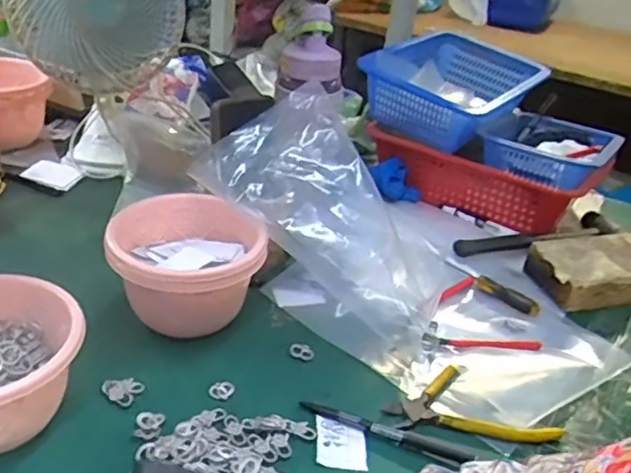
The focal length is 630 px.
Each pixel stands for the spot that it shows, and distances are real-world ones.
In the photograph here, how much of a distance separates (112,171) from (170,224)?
0.289 meters

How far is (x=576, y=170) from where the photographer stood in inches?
30.97

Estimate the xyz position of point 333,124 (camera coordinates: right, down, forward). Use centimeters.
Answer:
(2.0, -12.0, 67.9)

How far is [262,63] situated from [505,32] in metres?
1.550

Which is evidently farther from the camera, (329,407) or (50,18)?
(50,18)

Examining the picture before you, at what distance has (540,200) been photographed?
820 mm

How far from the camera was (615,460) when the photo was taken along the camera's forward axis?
33.6 cm

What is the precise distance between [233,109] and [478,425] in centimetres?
39.3

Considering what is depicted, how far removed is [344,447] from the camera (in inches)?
20.81

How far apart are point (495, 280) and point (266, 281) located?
27.4 centimetres

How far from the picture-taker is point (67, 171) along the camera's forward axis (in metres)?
0.899

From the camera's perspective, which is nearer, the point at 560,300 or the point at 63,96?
the point at 560,300

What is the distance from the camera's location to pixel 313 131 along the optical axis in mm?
672

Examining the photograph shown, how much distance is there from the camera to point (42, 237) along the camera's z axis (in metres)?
0.728

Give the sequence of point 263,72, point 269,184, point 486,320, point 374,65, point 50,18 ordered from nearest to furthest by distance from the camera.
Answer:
point 269,184, point 486,320, point 50,18, point 374,65, point 263,72

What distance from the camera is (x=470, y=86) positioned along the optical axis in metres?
1.074

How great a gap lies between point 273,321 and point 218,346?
2.85 inches

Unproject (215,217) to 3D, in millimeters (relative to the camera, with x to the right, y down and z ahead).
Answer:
(-108, -20, 676)

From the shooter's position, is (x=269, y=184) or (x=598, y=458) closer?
(x=598, y=458)

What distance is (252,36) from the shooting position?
2711 mm

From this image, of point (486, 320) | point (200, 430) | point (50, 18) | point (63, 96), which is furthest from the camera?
point (63, 96)

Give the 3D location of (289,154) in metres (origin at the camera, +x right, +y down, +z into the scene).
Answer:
(-0.026, -0.084, 0.644)

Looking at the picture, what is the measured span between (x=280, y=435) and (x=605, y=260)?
473 mm
